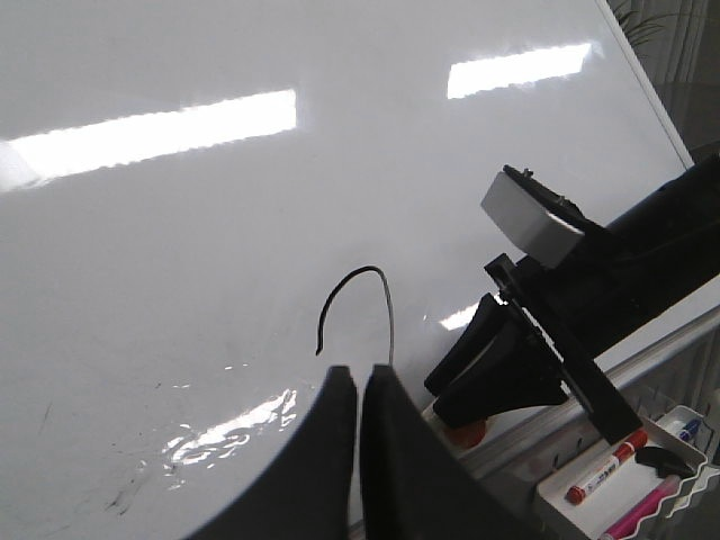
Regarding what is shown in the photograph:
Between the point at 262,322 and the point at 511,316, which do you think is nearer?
the point at 511,316

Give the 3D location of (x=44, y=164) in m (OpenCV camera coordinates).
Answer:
(-0.183, -0.048, 0.324)

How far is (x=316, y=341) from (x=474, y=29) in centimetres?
36.3

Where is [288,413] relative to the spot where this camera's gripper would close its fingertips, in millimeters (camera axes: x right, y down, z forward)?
(-44, 69, 226)

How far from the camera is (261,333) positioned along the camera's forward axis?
0.352 m

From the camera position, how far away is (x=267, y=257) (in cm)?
37.2

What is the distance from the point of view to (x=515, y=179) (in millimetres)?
291

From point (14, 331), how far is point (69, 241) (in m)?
0.056

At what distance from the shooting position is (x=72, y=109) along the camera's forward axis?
0.342 meters

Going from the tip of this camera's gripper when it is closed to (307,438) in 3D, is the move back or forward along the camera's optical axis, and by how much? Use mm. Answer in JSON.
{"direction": "back", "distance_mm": 34}

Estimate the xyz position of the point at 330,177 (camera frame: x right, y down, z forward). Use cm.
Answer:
(-2.3, -5.3, 41.7)

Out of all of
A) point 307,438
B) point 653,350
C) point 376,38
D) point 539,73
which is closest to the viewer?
point 307,438

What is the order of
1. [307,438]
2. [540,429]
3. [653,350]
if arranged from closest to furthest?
[307,438] → [540,429] → [653,350]

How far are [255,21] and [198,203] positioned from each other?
0.534ft

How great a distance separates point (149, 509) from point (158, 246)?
0.476 ft

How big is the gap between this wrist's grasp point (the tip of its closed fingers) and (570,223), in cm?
19.2

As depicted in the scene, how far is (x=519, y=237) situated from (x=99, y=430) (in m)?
0.239

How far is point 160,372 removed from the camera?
31.6cm

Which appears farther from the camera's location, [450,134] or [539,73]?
[539,73]

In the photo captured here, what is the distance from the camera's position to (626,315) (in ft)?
0.993

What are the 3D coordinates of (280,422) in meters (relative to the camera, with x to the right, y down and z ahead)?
(-0.049, 0.106, 0.338)

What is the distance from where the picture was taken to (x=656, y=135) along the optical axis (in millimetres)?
645

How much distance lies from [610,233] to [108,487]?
297mm

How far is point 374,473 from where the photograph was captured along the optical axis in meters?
0.088

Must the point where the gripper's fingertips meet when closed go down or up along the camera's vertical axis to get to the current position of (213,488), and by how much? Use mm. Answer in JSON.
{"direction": "down", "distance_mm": 100}

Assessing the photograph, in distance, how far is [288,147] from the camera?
1.339 feet

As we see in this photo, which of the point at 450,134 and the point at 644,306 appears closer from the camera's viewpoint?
the point at 644,306
